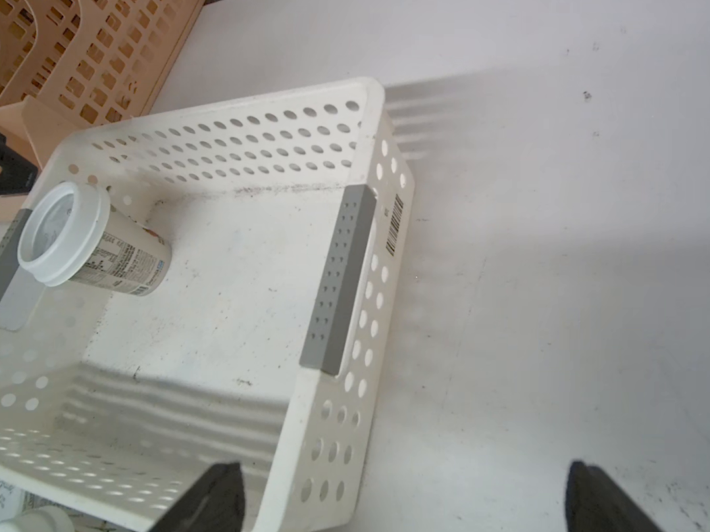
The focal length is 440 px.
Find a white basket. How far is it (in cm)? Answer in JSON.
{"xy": [95, 405], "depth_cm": 33.0}
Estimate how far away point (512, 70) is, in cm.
31.4
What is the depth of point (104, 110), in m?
0.46
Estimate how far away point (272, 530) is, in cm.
16.1
